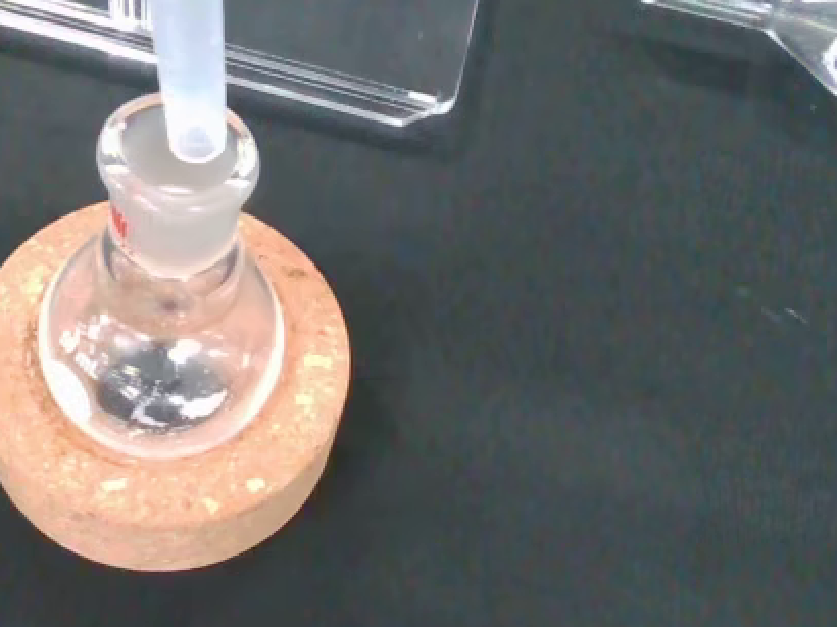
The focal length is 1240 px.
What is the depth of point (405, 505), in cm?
28.0
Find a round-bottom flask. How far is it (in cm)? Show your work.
Pixel: (162, 333)
Edges: (71, 259), (278, 306)
Size in pixels = sqrt((278 - 71)^2 + (306 - 259)^2) = 212 px
Real size ≈ 4.1 cm
Depth = focal length * real size / size in pixels = 1240 * 4.1 / 212 = 24.0 cm
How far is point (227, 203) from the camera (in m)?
0.202
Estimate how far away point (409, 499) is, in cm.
28.0
